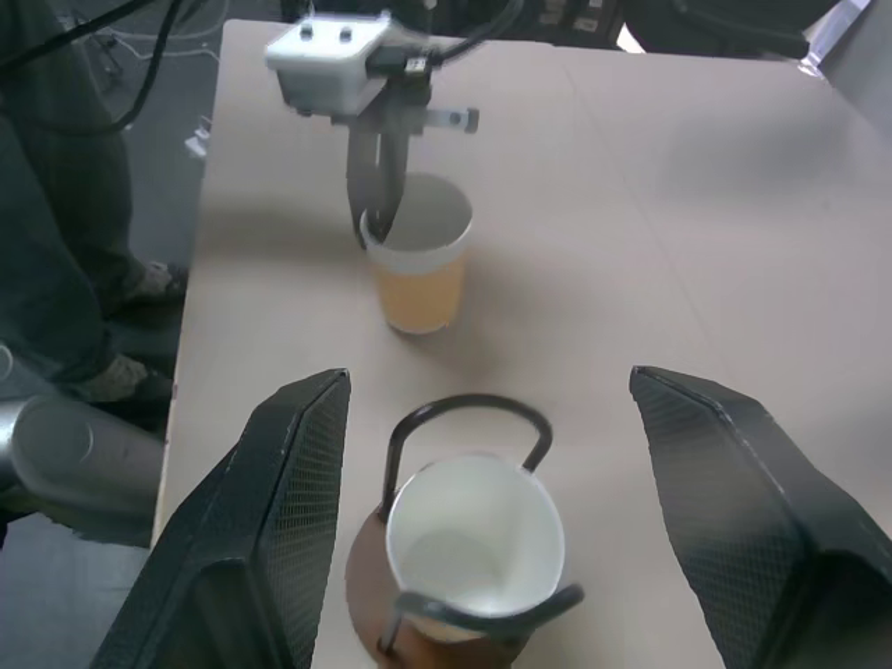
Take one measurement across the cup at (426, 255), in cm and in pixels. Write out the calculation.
Real span ~ 6.1 cm
Edge pixels: (366, 247), (464, 260)
Apparent span = sqrt((464 - 366)**2 + (260 - 247)**2) = 99 px
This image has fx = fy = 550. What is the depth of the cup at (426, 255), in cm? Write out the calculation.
Depth = focal length * real span / apparent span = 550 * 6.1 / 99 = 33.9 cm
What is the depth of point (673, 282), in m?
0.452
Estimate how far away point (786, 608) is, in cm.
6.2
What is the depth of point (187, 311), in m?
0.380
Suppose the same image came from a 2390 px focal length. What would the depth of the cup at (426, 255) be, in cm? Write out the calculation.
Depth = focal length * real span / apparent span = 2390 * 6.1 / 99 = 147.3 cm
